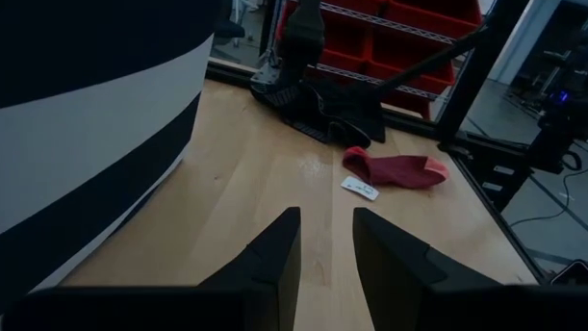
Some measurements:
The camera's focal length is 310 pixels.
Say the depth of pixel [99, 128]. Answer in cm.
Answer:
17.0
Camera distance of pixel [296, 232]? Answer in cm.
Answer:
8.6
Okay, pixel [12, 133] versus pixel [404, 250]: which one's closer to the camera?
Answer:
pixel [404, 250]
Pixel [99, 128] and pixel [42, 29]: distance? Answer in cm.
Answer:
6.7
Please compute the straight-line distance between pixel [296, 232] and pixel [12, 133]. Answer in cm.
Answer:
11.6
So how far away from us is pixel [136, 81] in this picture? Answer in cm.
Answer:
18.5
